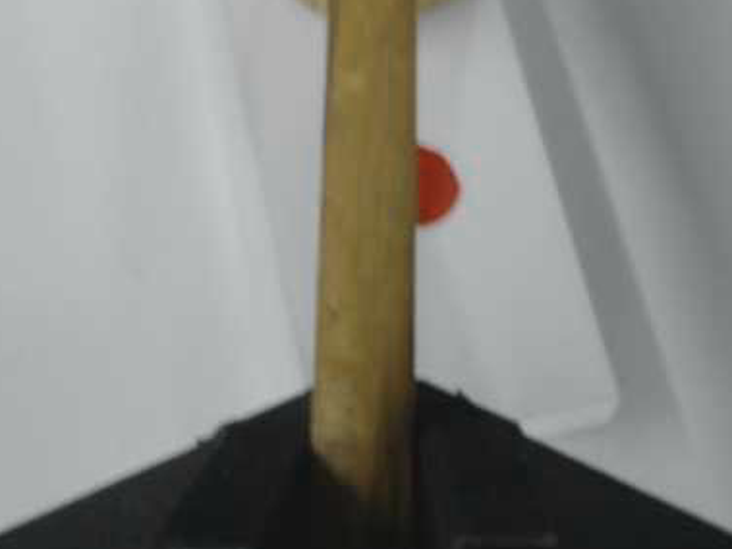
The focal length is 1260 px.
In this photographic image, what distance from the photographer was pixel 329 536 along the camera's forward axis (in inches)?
4.74

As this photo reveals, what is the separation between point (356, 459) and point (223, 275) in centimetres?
14.1

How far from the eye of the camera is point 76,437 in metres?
0.247

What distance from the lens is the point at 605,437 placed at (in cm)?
24.3

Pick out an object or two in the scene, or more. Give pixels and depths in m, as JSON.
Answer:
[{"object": "slim handle", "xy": [364, 215], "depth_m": 0.129}]

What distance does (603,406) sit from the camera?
0.751ft

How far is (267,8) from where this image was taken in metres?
0.258

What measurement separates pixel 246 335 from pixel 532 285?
59mm

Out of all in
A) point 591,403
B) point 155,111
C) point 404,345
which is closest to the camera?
point 404,345

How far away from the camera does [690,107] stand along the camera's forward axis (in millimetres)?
268

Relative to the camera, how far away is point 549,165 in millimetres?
244

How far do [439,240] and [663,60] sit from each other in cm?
7.2

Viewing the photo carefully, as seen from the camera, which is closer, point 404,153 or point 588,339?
point 404,153

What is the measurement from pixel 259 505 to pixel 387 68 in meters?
0.058

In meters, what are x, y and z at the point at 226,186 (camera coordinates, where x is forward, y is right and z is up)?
(0.266, -0.029, 0.018)

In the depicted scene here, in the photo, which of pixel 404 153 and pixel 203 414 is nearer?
pixel 404 153

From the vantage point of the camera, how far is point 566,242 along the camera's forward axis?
23.8 cm

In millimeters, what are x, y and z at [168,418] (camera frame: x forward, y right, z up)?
(248, -39, -29)
